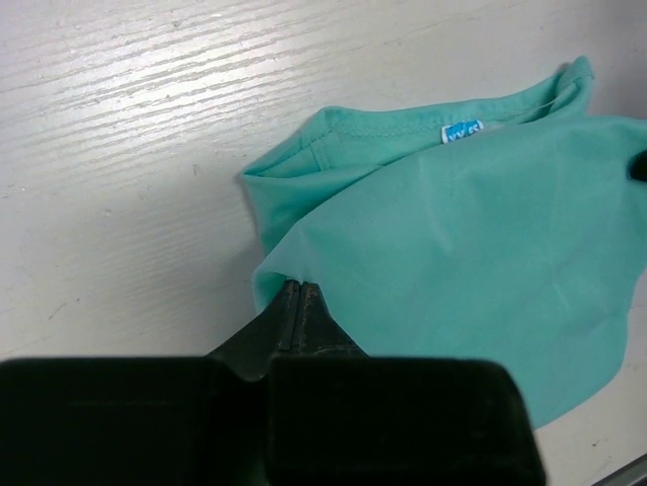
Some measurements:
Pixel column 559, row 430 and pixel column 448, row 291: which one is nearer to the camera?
Comparing pixel column 559, row 430 with pixel column 448, row 291, the nearer to the camera is pixel column 448, row 291.
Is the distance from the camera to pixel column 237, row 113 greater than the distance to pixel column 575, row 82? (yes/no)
no
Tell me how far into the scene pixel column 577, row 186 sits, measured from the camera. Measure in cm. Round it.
Relative to the camera, pixel column 577, row 186 sits at a depth of 21 cm.
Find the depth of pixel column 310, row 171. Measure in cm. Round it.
Seen from the camera, pixel column 310, row 171 lies at a depth of 20 cm.
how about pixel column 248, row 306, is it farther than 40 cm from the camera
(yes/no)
no
